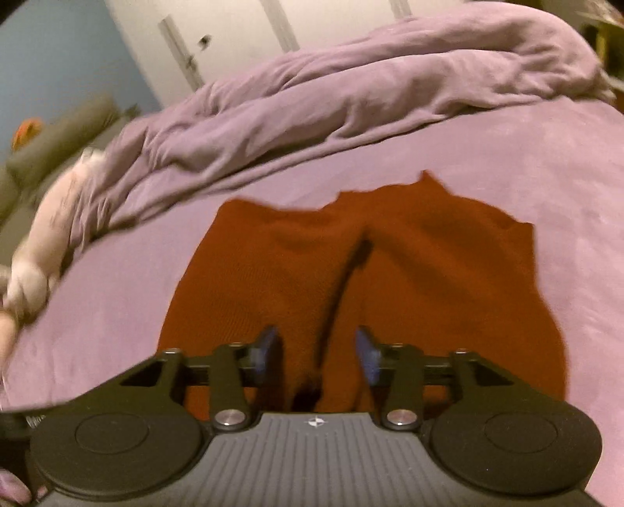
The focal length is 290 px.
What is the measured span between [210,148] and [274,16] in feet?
5.810

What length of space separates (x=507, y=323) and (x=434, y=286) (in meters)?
0.059

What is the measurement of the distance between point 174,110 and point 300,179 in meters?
0.645

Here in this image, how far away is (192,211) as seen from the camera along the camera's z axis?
504mm

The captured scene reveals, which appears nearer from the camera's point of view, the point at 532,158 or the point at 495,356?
the point at 495,356

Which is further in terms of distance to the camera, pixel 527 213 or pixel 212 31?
pixel 212 31

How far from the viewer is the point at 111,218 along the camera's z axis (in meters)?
0.627

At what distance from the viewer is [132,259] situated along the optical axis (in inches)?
18.73

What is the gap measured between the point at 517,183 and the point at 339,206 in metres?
0.196

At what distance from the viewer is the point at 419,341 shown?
166mm

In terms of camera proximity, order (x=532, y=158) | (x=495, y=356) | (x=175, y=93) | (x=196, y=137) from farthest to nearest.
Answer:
(x=175, y=93) > (x=196, y=137) > (x=532, y=158) > (x=495, y=356)

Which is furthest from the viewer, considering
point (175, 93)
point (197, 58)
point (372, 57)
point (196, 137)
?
point (175, 93)

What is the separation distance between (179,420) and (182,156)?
598 millimetres

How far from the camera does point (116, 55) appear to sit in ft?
4.892

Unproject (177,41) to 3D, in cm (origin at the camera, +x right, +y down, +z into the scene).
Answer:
(-108.4, -174.6, 159.0)

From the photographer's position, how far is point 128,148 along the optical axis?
611 mm

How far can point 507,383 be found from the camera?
0.065 m

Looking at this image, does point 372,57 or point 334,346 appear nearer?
point 334,346

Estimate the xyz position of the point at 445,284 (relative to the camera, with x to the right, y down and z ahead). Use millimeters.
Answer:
(90, 15, 187)

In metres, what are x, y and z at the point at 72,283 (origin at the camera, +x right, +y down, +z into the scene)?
(-0.629, 0.052, 0.557)

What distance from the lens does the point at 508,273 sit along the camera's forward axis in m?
0.171

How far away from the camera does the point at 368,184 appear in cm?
34.3

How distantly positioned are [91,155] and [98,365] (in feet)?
2.770
